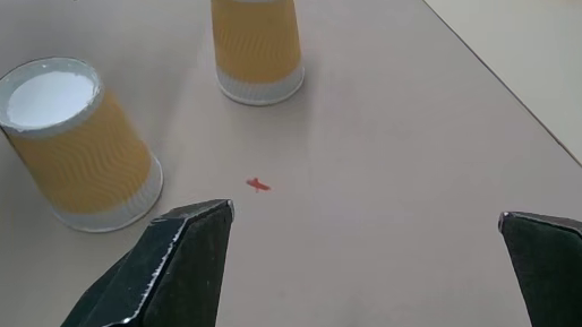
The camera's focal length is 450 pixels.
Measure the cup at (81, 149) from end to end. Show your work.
Actual span: about 10.1 cm
Edges: (24, 64), (130, 223)
Span in pixels = sqrt((130 - 24)^2 + (223 - 64)^2) = 191 px
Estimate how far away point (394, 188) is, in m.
0.30
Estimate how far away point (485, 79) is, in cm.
36.7
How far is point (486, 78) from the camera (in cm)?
36.8
